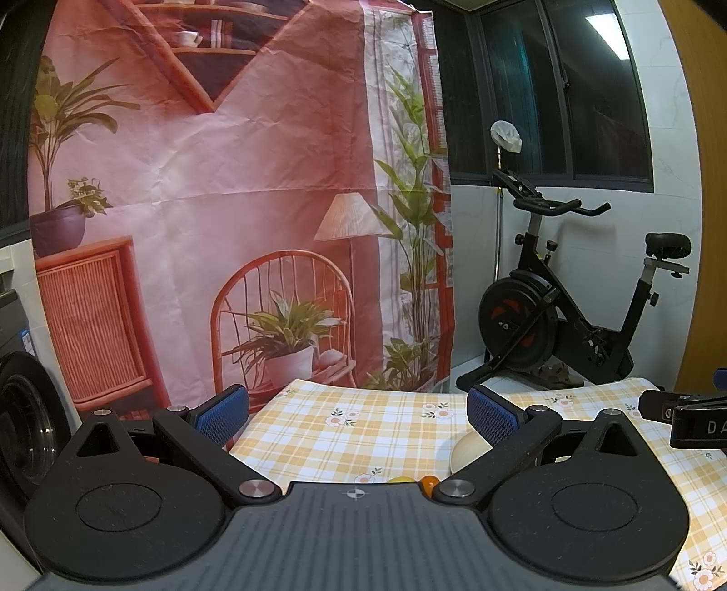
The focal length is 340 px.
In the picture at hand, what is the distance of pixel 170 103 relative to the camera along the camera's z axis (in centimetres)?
52.0

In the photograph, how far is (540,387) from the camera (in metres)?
1.498

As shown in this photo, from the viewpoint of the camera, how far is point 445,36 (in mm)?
1536

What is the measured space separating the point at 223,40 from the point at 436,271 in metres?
0.982

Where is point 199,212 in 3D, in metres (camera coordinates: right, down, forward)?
(-0.319, -0.193, 0.622)

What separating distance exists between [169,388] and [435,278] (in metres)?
0.920

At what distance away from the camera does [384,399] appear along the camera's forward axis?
0.709 metres

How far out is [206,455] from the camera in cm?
7.1

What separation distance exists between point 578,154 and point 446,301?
115.2 cm

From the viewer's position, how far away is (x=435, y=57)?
100.4 cm

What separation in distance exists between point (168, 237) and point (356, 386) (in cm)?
68.3

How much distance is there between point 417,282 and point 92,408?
1.003 metres

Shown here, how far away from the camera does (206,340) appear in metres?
0.680

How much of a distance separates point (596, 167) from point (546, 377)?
1.125m

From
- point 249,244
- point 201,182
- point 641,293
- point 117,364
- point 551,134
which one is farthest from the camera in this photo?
point 551,134

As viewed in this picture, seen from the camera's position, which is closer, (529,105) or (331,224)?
(331,224)

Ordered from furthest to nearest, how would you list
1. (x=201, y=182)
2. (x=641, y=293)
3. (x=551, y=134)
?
(x=551, y=134)
(x=641, y=293)
(x=201, y=182)

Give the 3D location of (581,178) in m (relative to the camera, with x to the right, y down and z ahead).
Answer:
(1.182, -0.674, 1.395)

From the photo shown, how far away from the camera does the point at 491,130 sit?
165.6cm

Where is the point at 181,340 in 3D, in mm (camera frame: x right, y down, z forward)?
(-362, 68, 640)

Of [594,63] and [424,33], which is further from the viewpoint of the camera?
[594,63]

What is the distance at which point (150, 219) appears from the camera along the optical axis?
1.813 feet

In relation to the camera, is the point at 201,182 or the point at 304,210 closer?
the point at 201,182
